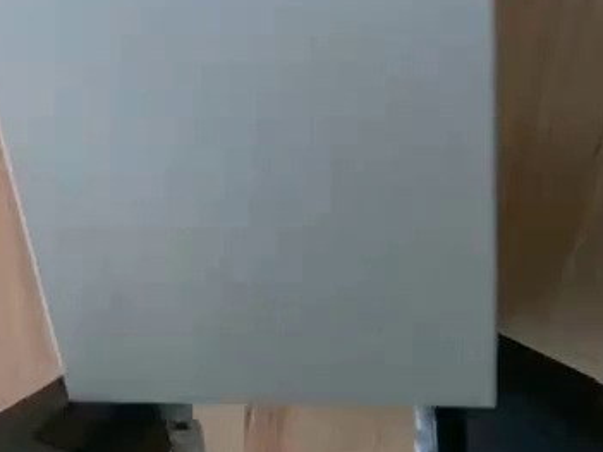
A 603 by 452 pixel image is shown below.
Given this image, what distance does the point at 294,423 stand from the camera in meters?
0.124

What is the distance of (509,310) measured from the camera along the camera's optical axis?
110mm

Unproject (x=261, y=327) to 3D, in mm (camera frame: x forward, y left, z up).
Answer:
(66, 5, -12)

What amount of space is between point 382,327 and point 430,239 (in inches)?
0.46

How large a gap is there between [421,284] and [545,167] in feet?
0.166

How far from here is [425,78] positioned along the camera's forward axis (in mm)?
57

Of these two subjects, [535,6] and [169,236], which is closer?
[169,236]

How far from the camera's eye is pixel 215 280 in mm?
65

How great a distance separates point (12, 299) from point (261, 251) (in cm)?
9.2

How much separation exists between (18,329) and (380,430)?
0.290 ft

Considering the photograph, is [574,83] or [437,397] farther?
[574,83]

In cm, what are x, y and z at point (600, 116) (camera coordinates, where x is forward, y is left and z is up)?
(9.8, -5.0, 1.8)

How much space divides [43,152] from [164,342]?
0.087 feet

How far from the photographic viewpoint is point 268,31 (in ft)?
0.183

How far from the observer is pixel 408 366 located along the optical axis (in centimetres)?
6.7

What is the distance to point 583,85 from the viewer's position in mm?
97

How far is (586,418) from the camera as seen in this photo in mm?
67

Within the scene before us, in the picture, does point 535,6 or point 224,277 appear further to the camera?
point 535,6

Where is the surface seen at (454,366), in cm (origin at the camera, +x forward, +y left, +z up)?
(6.6, -1.8, -1.6)

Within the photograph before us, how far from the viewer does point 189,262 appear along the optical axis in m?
0.064
